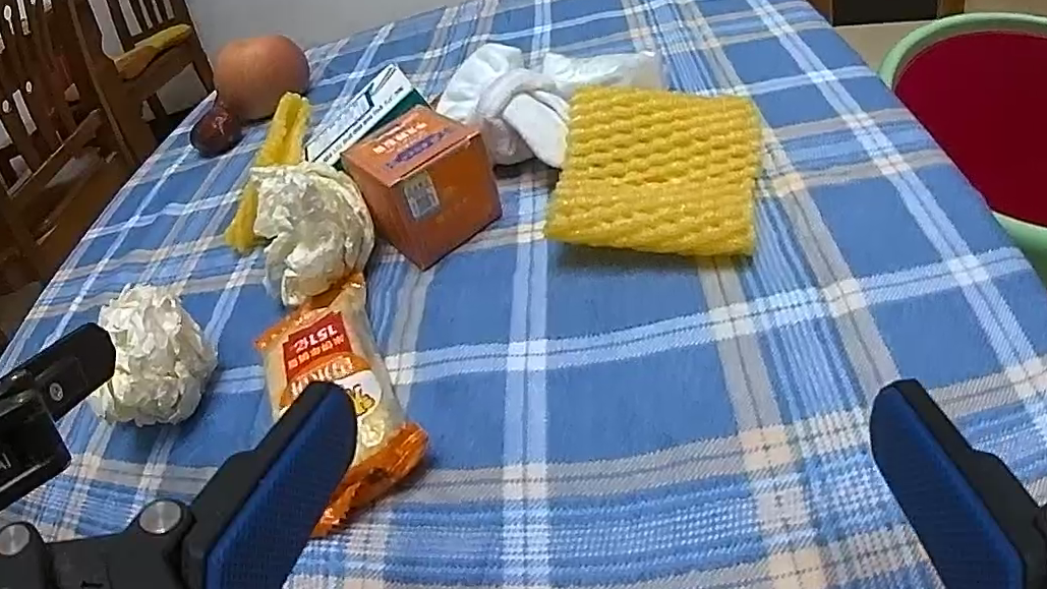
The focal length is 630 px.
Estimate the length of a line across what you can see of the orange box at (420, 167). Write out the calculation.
True size ≈ 5.9 cm
Edge pixels: (392, 122), (465, 240)
Apparent size = √((465 − 392)² + (240 − 122)²) = 139 px
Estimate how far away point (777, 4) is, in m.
0.404
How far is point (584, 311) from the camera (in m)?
0.214
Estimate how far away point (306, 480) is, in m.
0.085
